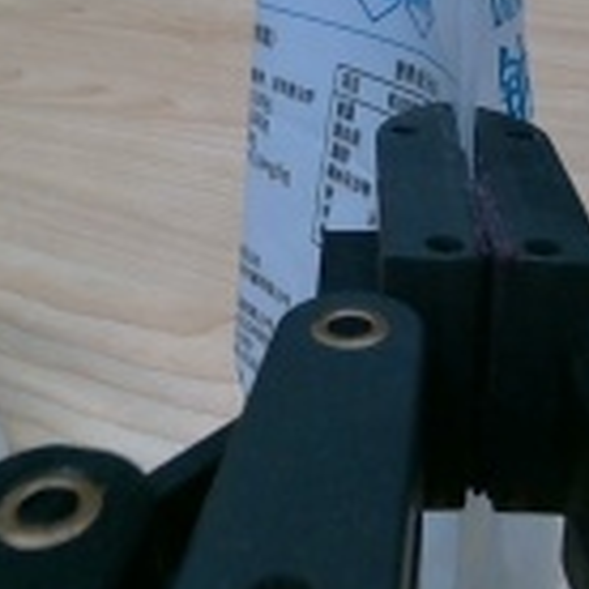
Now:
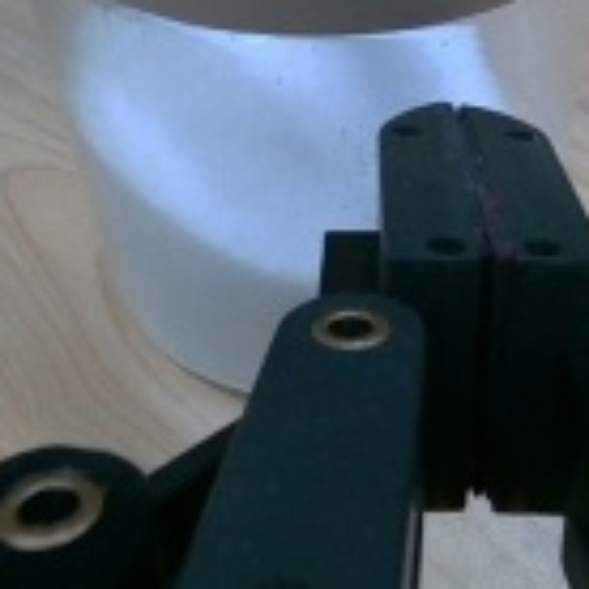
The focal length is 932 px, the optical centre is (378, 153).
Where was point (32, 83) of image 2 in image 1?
out of view
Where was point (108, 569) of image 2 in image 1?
on the gripper
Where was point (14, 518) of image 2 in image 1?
on the gripper
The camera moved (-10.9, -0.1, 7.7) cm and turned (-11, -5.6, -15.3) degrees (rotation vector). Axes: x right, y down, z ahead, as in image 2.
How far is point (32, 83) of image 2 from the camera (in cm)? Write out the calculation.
Match in image 1: out of view, so can't triangulate
Depth ~ 20.0 cm
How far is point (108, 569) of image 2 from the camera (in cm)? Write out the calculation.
Match in image 1: it moves with the camera, so can't triangulate
Depth ~ 5.4 cm
